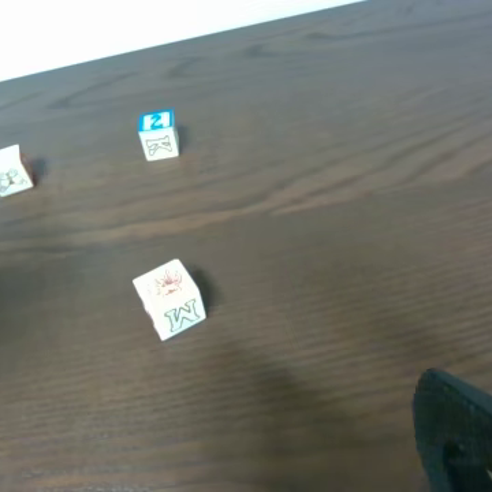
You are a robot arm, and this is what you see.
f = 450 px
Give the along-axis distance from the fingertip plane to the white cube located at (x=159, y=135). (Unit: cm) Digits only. 30.4
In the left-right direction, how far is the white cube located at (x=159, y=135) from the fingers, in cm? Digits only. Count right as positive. -3.0
